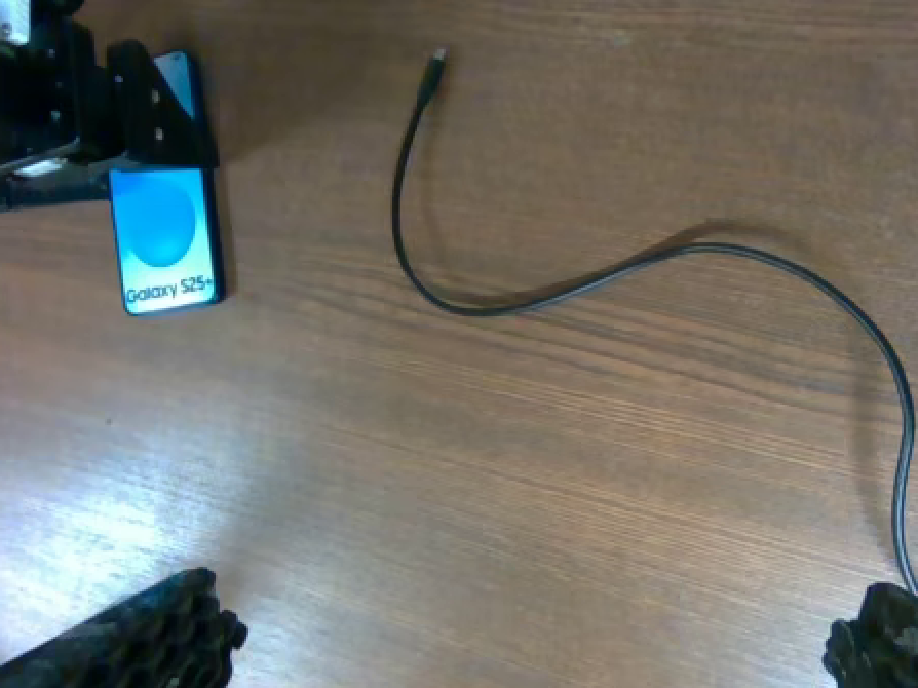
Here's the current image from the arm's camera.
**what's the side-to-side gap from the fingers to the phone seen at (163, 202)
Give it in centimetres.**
Something like 23.6 cm to the left.

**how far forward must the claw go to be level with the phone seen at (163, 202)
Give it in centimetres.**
34.0 cm or so.

